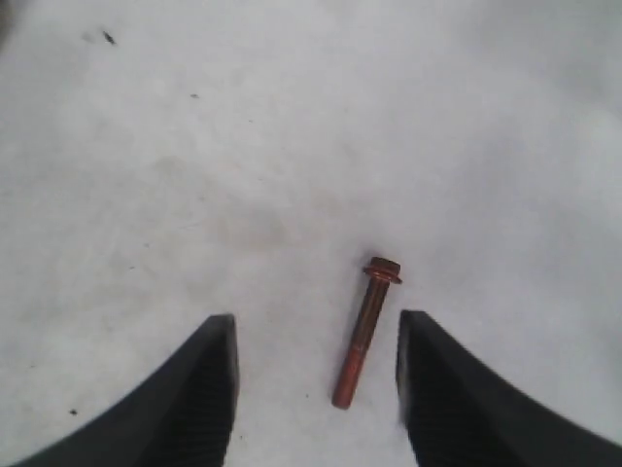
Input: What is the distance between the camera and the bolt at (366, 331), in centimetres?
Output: About 24.4 cm from the camera.
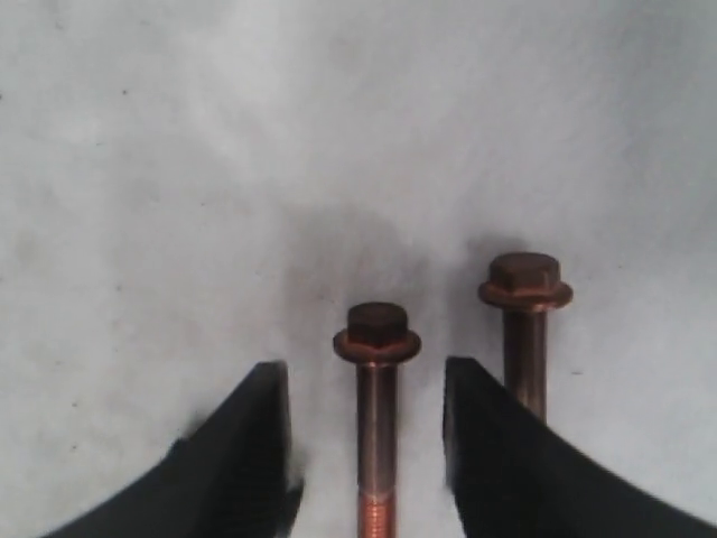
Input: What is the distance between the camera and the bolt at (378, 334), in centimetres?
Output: About 12.3 cm from the camera.
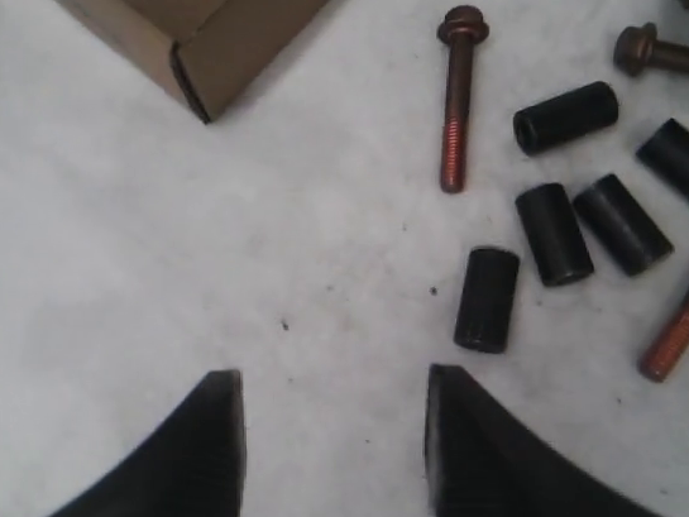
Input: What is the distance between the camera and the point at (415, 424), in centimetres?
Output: About 21.8 cm from the camera.
